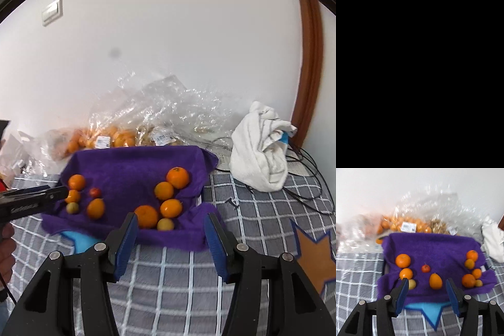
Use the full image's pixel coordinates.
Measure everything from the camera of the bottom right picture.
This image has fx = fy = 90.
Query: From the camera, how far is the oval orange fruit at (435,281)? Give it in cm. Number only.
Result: 20.9
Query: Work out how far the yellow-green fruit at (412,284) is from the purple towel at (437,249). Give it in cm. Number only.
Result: 15.4
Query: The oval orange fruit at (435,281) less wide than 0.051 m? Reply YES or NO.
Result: YES
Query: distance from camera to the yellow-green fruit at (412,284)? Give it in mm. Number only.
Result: 203
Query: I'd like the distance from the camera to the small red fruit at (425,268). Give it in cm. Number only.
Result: 23.8
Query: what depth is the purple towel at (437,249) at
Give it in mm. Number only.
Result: 306
